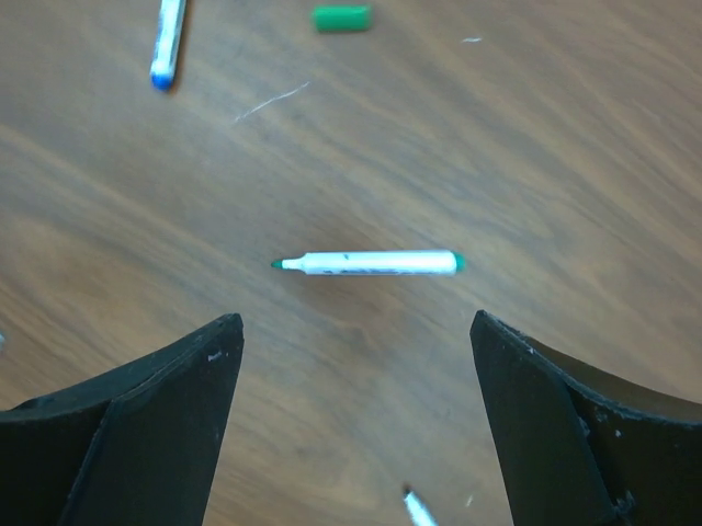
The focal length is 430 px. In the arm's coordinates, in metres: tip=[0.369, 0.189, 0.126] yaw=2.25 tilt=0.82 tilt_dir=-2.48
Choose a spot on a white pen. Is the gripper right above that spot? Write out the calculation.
White pen: pixel (403, 262)
Going straight down, the gripper lands at: (354, 289)
Error right in the picture ≈ 0.027 m
Error up in the picture ≈ 0.016 m
Picture right, in the arm's axes = (cos(yaw), sin(yaw)) = (cos(2.25), sin(2.25)) = (-0.628, 0.778)
Picture up, in the arm's axes = (-sin(yaw), cos(yaw)) = (-0.778, -0.628)
Move = error right * picture right + error up * picture up = 0.027 * (-0.628, 0.778) + 0.016 * (-0.778, -0.628) = (-0.029, 0.011) m
Target = tip + move = (0.369, 0.189) + (-0.029, 0.011) = (0.340, 0.200) m
Length of the move = sqrt((-0.029)^2 + 0.011^2) = 0.031 m
Lined up (within 0.02 m)? 0.031 >= 0.02, so no
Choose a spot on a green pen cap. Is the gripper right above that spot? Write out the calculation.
Green pen cap: pixel (327, 16)
Going straight down, the gripper lands at: (354, 289)
Error right in the picture ≈ -0.016 m
Error up in the picture ≈ 0.153 m
Picture right, in the arm's axes = (cos(yaw), sin(yaw)) = (cos(2.25), sin(2.25)) = (-0.628, 0.778)
Picture up, in the arm's axes = (-sin(yaw), cos(yaw)) = (-0.778, -0.628)
Move = error right * picture right + error up * picture up = -0.016 * (-0.628, 0.778) + 0.153 * (-0.778, -0.628) = (-0.109, -0.109) m
Target = tip + move = (0.369, 0.189) + (-0.109, -0.109) = (0.260, 0.080) m
Length of the move = sqrt((-0.109)^2 + (-0.109)^2) = 0.154 m
Lined up (within 0.02 m)? 0.154 >= 0.02, so no
